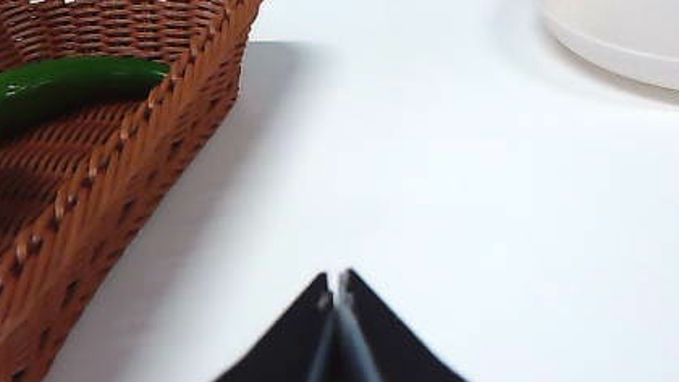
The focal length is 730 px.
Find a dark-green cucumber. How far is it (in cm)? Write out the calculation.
Position in the image: (21, 96)
Opposite edges: (50, 60), (66, 111)
Size in the image = √((66 − 50)² + (111 − 60)²) = 53 px
Actual size ≈ 2.7 cm
Depth = focal length × actual size / size in the image = 730 × 2.7 / 53 = 37.2 cm
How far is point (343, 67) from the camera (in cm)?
43.1
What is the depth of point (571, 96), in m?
0.370
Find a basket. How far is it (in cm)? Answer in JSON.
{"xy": [83, 180], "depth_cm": 24.6}
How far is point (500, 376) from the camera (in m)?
0.238
